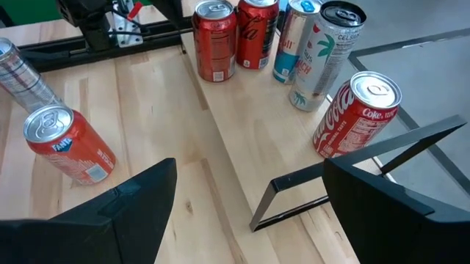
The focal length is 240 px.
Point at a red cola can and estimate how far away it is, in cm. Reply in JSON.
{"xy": [214, 17], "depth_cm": 32.4}
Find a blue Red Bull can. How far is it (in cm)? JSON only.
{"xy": [297, 12], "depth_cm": 31.7}
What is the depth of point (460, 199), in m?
1.19
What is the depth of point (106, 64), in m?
0.50
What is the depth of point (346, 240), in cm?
32.3
